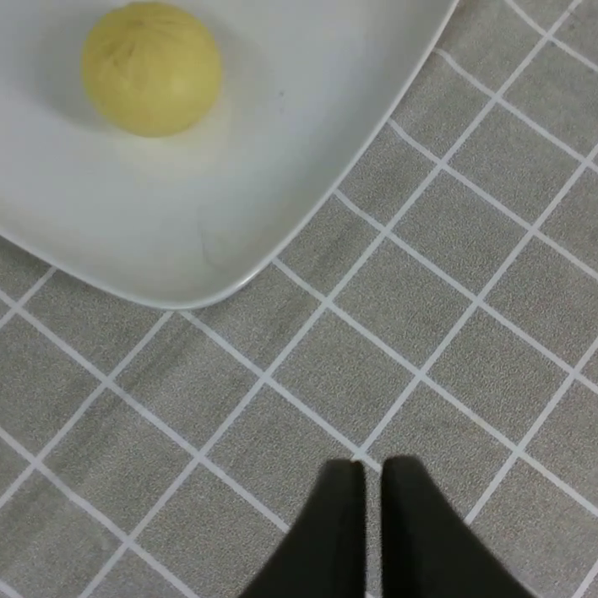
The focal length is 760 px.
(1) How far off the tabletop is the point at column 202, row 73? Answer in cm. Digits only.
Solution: 3.5
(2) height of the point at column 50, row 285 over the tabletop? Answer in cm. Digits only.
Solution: 0.0
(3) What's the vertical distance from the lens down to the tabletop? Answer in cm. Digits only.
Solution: 30.8
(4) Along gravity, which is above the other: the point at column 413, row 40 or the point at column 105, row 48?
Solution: point at column 105, row 48
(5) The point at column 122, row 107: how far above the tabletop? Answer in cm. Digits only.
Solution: 3.4
